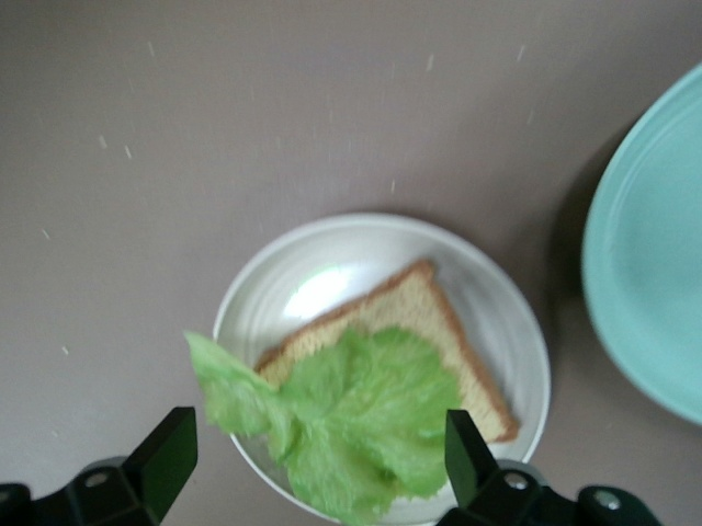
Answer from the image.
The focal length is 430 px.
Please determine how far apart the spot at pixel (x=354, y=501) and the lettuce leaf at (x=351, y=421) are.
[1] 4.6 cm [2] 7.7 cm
1
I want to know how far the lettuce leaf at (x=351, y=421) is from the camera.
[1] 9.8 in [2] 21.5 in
1
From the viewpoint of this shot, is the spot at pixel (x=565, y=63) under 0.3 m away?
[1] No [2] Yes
2
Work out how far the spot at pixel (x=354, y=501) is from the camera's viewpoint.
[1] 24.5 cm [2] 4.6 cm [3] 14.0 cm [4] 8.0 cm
1
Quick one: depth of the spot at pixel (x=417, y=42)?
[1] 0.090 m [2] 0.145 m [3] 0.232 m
3
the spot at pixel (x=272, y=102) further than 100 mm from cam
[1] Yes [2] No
1
